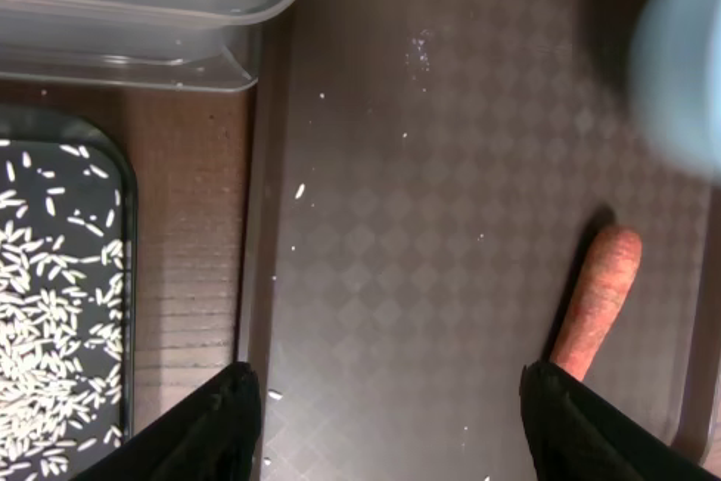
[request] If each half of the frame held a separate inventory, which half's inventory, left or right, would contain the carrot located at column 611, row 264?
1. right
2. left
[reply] 1.
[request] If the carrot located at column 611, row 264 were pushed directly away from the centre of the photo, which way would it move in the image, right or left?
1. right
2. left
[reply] 1.
